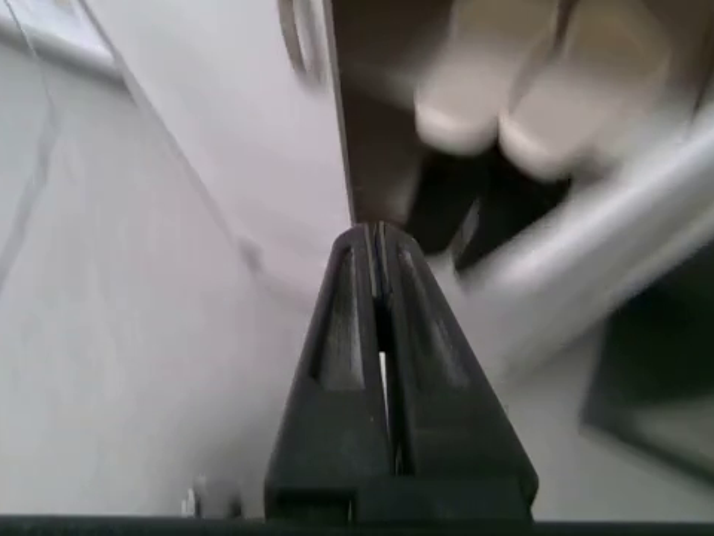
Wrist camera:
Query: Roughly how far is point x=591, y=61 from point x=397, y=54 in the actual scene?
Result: About 17.2 centimetres
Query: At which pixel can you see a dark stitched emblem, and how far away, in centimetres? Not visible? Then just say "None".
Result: None
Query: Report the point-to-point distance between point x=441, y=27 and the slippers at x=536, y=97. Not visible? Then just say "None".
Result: About 12.4 centimetres
